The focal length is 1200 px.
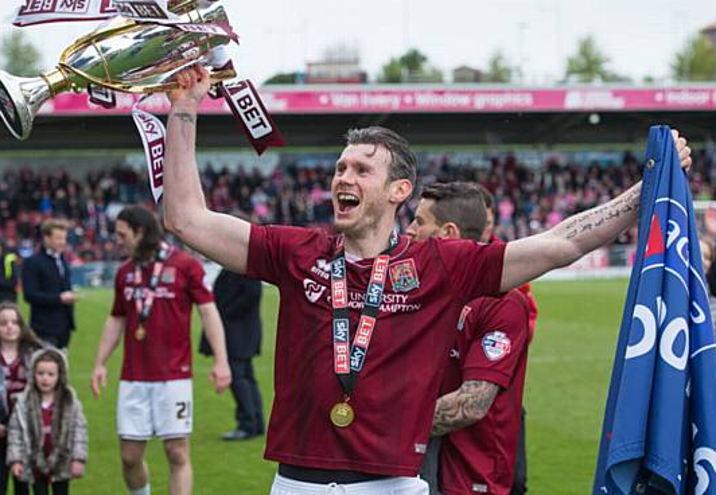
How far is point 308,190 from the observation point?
42.7 metres

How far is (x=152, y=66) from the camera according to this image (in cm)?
353

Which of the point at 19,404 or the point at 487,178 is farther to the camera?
the point at 487,178

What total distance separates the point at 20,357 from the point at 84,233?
29.5m

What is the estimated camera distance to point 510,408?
15.3 ft

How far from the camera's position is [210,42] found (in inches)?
141

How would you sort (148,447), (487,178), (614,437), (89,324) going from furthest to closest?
(487,178) → (89,324) → (148,447) → (614,437)

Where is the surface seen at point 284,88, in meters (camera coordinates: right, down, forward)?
(-2.55, -5.55, 41.80)

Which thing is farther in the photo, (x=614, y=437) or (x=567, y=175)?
(x=567, y=175)

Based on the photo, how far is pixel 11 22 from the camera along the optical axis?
138 inches

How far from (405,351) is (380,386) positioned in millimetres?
139

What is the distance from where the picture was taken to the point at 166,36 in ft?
11.4

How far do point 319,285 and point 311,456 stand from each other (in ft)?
1.73

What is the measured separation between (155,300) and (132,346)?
32cm

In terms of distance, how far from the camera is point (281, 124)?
45990 mm

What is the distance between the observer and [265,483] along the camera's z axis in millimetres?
9457

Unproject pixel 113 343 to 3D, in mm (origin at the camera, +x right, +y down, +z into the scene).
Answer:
(-1606, 633, 7908)

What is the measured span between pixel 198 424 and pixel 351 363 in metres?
8.85

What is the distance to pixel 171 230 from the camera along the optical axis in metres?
3.74

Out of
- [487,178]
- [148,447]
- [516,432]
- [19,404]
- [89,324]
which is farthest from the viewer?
[487,178]

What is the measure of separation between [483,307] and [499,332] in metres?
0.12

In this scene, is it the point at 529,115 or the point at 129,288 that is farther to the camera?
the point at 529,115

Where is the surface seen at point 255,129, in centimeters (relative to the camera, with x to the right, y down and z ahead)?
(-33, -37, 381)
